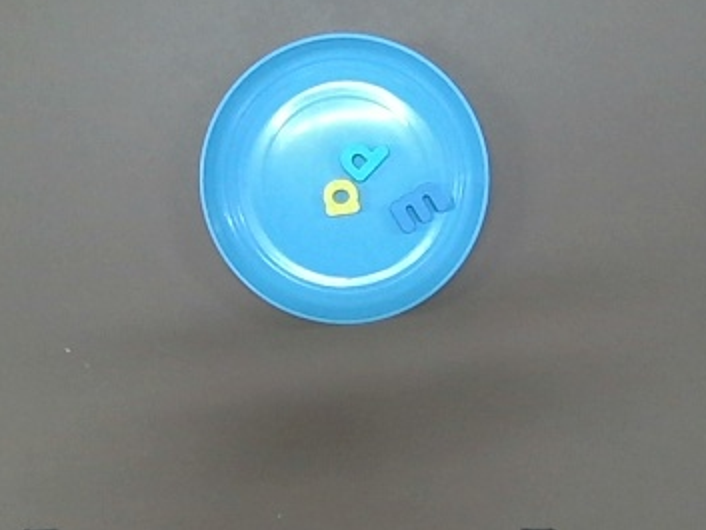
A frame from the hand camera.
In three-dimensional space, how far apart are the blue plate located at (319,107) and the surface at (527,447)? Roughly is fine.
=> 0.29 meters.
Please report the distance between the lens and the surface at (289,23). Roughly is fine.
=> 0.54 meters.
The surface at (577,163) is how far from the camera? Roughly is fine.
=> 0.55 meters.
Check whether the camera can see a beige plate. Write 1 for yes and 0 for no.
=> 0
